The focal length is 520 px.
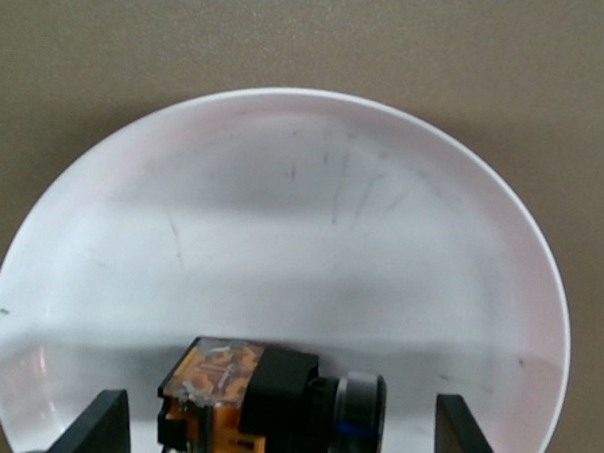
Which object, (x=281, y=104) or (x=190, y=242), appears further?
(x=190, y=242)

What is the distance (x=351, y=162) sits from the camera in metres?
0.165

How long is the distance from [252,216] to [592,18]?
123mm

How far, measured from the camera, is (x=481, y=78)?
16.1 centimetres

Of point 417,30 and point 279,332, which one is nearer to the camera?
point 417,30

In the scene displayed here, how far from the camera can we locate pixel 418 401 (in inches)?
7.48

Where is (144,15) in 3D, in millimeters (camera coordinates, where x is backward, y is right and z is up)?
(-156, -47, 63)

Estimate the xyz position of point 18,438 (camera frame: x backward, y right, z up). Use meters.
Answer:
(-0.175, -0.093, -0.070)

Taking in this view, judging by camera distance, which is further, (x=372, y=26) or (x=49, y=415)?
(x=49, y=415)

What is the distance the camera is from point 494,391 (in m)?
0.186

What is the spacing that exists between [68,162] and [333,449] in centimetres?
12.1

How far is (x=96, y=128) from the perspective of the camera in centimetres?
16.5

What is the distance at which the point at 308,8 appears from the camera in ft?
0.509

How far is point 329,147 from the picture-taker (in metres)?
0.163

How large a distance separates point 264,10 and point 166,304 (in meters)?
0.101

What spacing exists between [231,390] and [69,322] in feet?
0.205

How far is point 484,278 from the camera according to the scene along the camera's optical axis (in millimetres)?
174

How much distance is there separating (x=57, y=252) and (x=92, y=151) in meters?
0.040

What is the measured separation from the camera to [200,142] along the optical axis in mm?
161

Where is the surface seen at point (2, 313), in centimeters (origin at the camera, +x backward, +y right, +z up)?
(-16.3, -9.2, -2.7)
